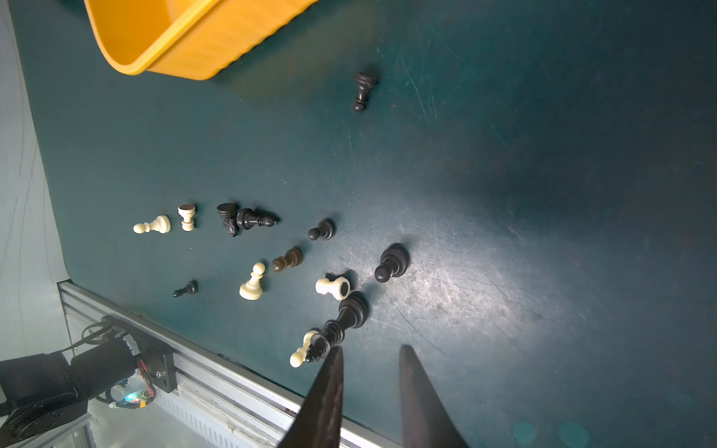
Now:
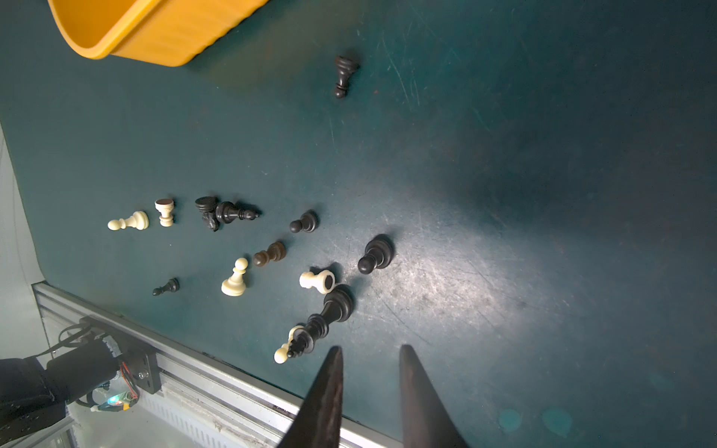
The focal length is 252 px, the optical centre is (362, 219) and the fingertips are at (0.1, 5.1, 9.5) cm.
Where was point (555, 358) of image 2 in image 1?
[571, 372]
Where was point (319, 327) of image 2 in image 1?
[336, 333]
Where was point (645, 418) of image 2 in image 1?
[665, 436]
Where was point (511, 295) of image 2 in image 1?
[527, 307]
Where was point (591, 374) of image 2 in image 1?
[608, 389]
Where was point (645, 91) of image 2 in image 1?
[665, 108]
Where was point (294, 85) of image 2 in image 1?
[314, 99]
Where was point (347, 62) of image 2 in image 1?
[366, 78]
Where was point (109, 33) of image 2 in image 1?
[147, 51]
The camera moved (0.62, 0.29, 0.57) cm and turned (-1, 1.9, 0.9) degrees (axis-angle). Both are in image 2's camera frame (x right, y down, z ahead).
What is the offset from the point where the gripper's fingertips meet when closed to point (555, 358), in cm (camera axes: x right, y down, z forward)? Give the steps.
In image 1: (571, 372)
Lens distortion: small
With the camera's turn undone = (571, 372) rotated by (1, -1.9, -0.9) degrees = (558, 359)
Parallax in x = 558 - 555 = 3 px, too small to triangulate
Depth by eye: about 15.8 cm
Right of the camera: about 12.1 cm
Down from the camera: about 8.2 cm
From the fingertips = (right, down, depth) - fingertips = (12.1, 8.2, 15.8) - (0.1, 5.1, 9.5) = (12.0, 3.1, 6.3) cm
If I closed now, would that point be between the fingertips? no
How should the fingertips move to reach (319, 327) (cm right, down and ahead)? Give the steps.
In image 1: (336, 333)
Lens distortion: small, but non-square pixels can throw off triangulation
Depth by eye: about 17.7 cm
Right of the camera: about -3.0 cm
Down from the camera: about 7.1 cm
From the fingertips = (right, down, depth) - fingertips = (-3.0, 7.1, 17.7) - (0.1, 5.1, 9.5) = (-3.1, 2.0, 8.2) cm
If I closed now, would that point be between the fingertips? no
